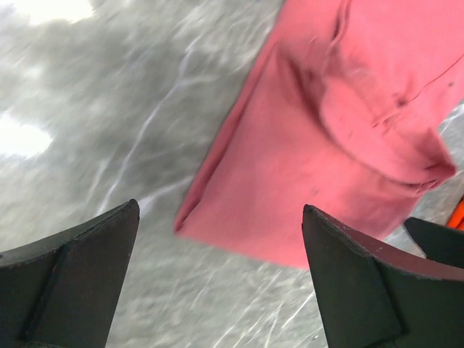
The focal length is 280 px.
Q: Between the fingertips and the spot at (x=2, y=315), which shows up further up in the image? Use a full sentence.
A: In the image, the fingertips appear further up.
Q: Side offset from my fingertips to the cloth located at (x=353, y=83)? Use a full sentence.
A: The arm's lateral step to align the jaws with the cloth is 10.5 centimetres right.
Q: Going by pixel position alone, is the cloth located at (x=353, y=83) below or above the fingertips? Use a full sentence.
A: In the image, the cloth located at (x=353, y=83) is above the fingertips.
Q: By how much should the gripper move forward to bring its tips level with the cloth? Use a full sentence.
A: The along-axis distance from the fingertips to the cloth works out to 12.7 centimetres.
